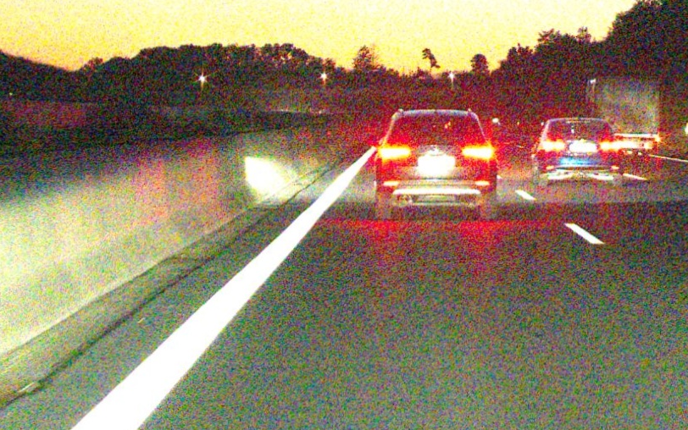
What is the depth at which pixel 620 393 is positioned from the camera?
51.8ft

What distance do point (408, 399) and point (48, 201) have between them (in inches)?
242

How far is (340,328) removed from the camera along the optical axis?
20.2 m

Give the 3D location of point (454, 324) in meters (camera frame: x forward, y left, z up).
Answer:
(20.80, -0.79, -0.78)

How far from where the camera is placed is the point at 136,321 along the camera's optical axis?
69.8ft

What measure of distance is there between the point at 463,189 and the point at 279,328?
775 inches

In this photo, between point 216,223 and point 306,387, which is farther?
point 216,223

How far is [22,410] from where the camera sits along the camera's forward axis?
14989 millimetres

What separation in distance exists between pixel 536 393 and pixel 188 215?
55.2 ft

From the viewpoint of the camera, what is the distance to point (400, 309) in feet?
73.2

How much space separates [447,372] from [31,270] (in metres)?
4.02

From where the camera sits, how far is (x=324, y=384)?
16.2 metres

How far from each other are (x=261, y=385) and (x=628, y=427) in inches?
109

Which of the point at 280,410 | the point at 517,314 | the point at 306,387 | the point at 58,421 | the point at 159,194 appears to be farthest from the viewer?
the point at 159,194

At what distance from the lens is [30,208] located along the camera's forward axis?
2002cm

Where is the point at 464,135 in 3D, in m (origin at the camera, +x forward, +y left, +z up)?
(39.78, -1.65, 1.08)

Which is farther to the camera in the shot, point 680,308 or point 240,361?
point 680,308

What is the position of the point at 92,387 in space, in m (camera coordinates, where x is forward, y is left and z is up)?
(15.87, 1.36, -0.93)

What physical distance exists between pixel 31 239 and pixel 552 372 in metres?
4.56

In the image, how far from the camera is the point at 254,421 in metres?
14.3

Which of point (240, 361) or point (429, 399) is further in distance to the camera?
point (240, 361)

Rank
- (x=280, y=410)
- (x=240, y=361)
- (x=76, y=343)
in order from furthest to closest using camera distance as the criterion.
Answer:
(x=76, y=343)
(x=240, y=361)
(x=280, y=410)

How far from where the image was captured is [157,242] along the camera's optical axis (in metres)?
28.0
